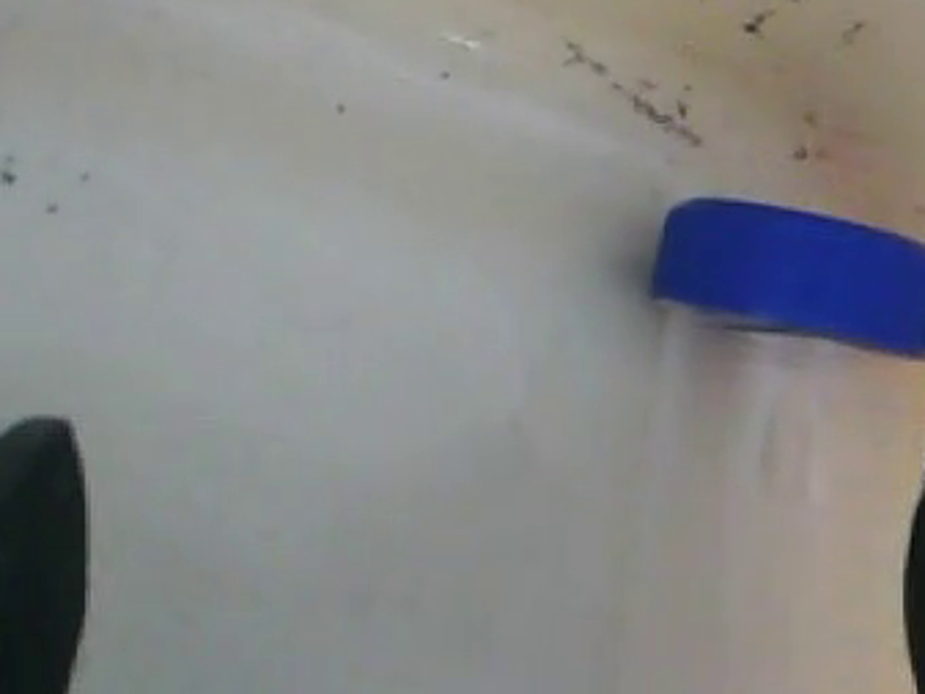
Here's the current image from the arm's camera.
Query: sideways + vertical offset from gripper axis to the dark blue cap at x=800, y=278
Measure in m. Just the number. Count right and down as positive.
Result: [+0.033, -0.005]
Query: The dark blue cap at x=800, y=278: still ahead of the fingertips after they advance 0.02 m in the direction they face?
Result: Yes.
